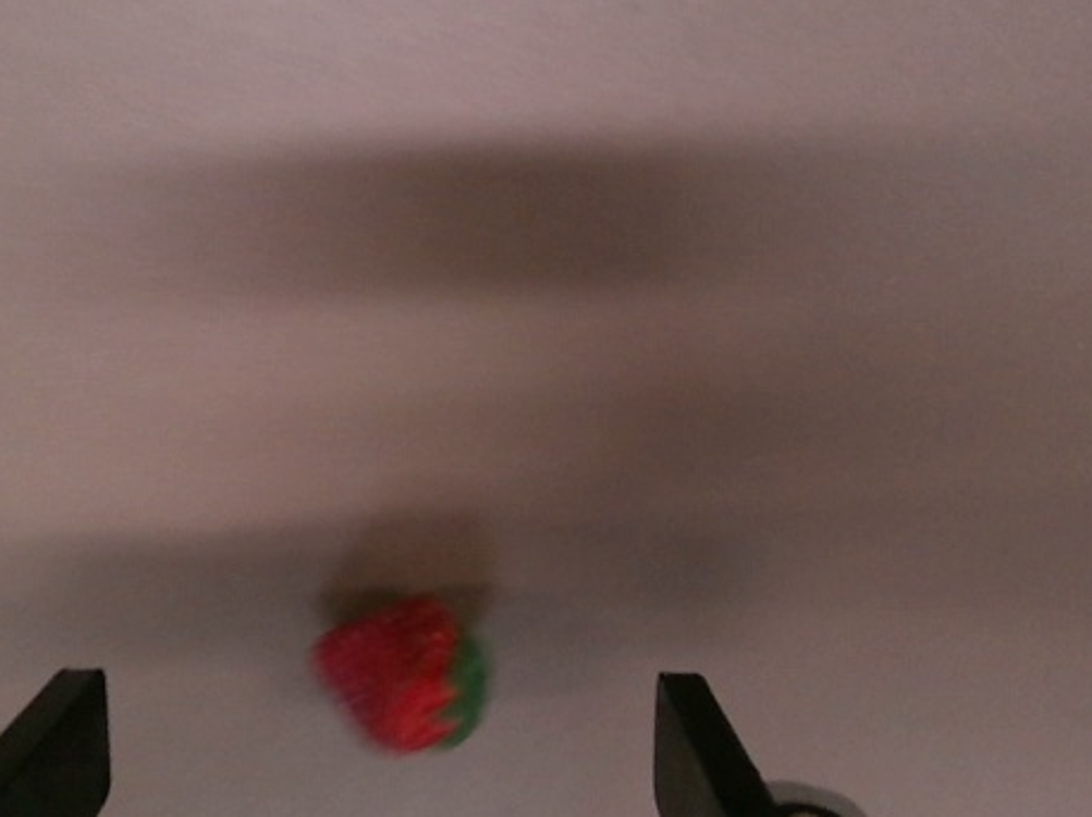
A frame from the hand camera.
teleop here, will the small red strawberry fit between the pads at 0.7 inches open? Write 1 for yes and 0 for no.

0

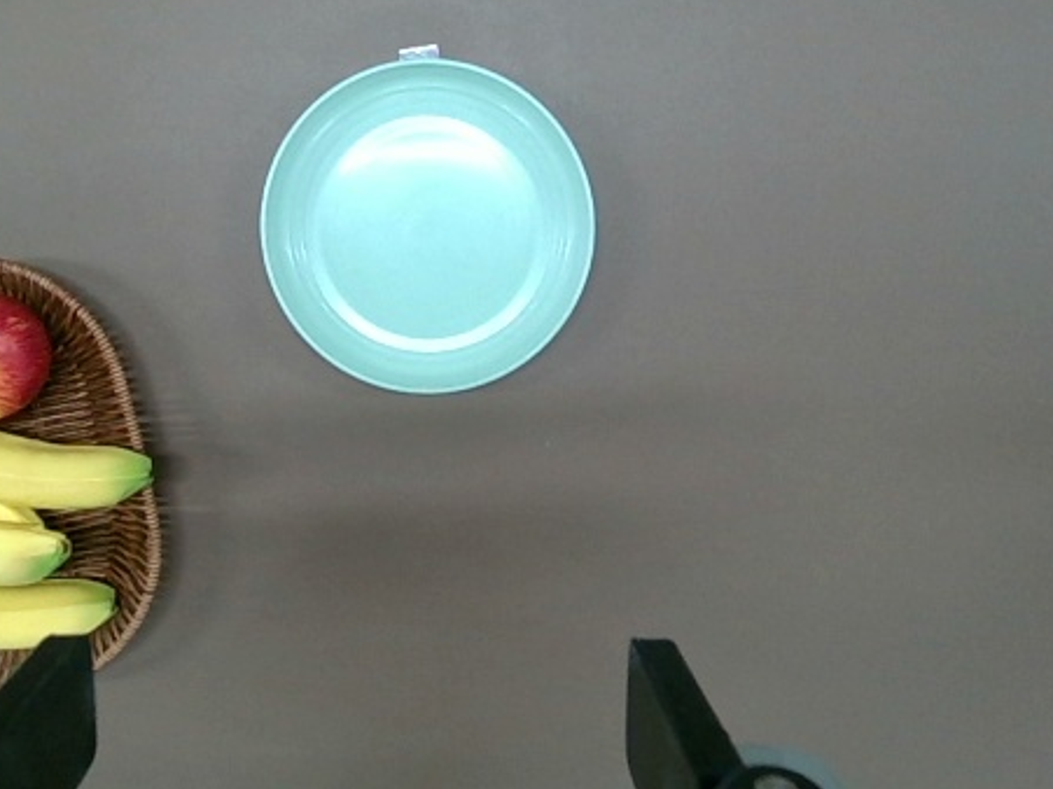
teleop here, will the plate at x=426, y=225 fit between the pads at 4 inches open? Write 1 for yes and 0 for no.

0

